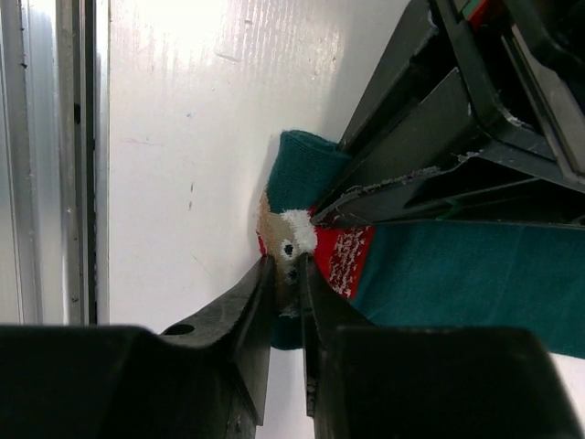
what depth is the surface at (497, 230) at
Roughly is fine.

about 17 cm

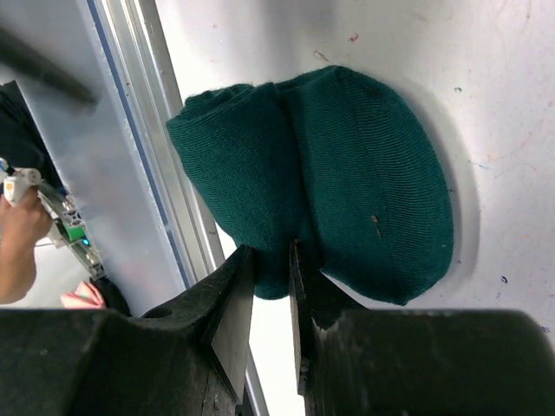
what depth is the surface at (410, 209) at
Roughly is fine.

about 10 cm

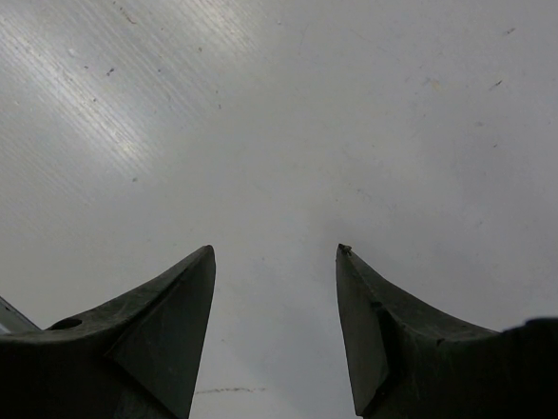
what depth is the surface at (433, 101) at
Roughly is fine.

about 26 cm

